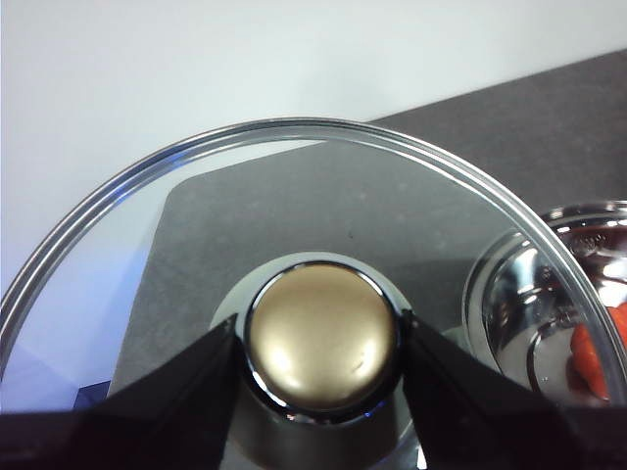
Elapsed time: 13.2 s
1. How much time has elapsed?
The elapsed time is 13.2 seconds.
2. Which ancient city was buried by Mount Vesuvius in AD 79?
Pompeii was buried when Mount Vesuvius erupted in AD 79.
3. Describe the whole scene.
A transparent lid with a round, gold-coloured knob fills much of the view, with dark gripper fingers at the bottom edge. Behind it is a dark grey surface against a pale background. On the right, a shiny metal container holds something reddish-orange.
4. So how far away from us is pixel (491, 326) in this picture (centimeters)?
~37.3 centimeters
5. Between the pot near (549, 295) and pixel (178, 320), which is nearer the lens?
the pot near (549, 295)
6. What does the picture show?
A clear lid with a metal rim and a gold-coloured knob is held in front of the camera, above a dark grey surface.
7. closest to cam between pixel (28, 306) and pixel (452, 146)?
pixel (28, 306)
